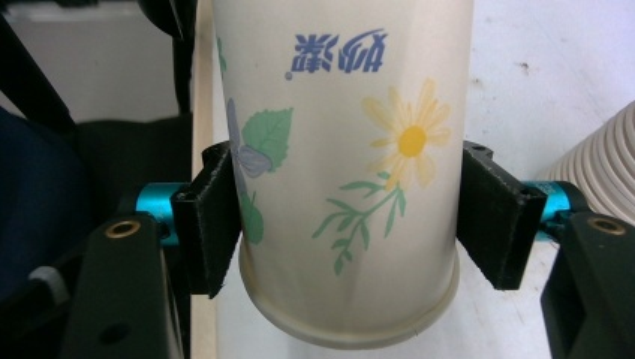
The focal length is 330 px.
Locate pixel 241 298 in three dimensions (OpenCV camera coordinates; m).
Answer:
(-0.042, 0.066, 0.180)

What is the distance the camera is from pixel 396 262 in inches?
3.12

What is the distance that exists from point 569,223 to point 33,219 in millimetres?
312

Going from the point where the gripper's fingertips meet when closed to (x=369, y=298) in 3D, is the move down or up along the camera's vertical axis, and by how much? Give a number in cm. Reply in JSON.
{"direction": "down", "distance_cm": 2.3}

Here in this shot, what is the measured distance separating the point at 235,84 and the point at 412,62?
0.038 meters

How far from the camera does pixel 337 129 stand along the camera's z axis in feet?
0.223

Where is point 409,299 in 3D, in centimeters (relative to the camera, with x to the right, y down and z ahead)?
(2.4, 3.1, 8.4)

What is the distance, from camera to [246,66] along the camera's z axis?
0.226 feet

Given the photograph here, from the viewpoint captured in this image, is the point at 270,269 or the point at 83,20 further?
the point at 83,20

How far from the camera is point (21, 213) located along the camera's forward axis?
0.759 feet

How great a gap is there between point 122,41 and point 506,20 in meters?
1.289

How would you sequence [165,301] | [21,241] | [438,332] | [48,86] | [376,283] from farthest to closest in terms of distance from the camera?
[48,86]
[21,241]
[438,332]
[376,283]
[165,301]

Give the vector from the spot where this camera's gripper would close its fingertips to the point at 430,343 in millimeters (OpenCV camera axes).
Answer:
(51, 81, 60)

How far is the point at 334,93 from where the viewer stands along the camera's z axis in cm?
6.5

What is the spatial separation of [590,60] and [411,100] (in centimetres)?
31.7

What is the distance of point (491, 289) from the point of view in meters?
0.186

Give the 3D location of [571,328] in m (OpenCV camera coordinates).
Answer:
(0.051, 0.030, 0.065)

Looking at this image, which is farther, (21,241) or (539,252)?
(21,241)

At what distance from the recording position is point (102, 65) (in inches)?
43.61

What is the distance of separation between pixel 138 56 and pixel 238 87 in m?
1.295

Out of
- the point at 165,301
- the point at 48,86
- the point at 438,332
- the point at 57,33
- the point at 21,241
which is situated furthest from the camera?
the point at 57,33

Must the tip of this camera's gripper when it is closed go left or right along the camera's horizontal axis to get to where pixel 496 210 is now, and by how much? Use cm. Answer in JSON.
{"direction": "right", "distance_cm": 3.7}

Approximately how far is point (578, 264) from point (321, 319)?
0.057 m

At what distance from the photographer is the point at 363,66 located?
64 mm

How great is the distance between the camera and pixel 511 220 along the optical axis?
0.252 ft

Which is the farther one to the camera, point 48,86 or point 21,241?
point 48,86

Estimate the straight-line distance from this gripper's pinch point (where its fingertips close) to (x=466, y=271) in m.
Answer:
0.121
